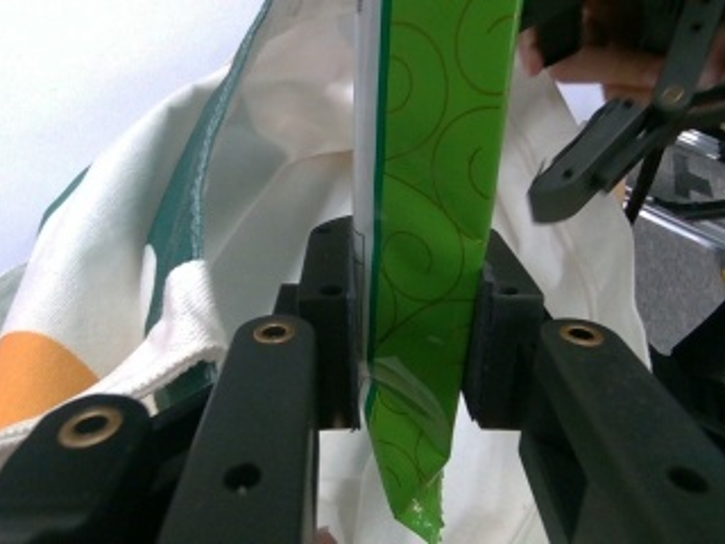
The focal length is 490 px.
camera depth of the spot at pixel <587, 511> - 2.4 in
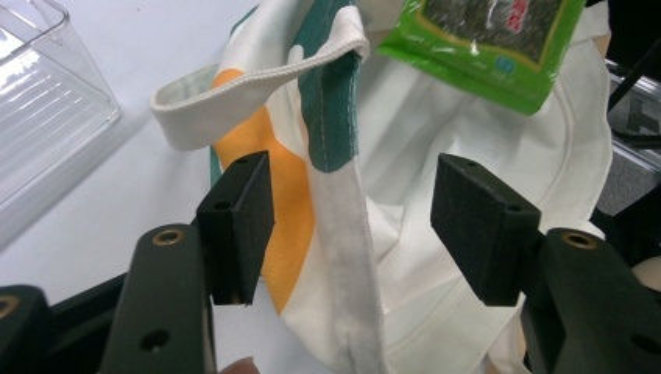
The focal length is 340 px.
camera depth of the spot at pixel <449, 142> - 10.1 in
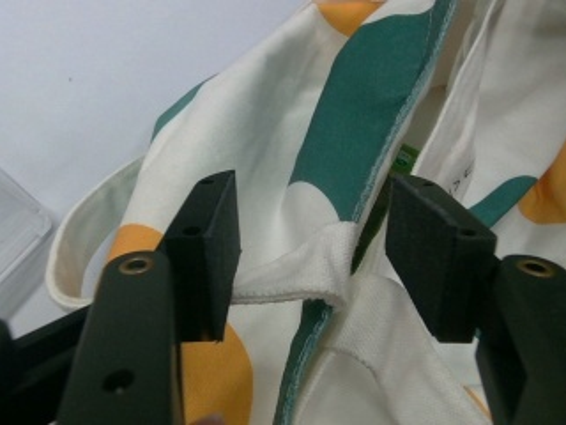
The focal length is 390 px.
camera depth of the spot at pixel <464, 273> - 3.1 in
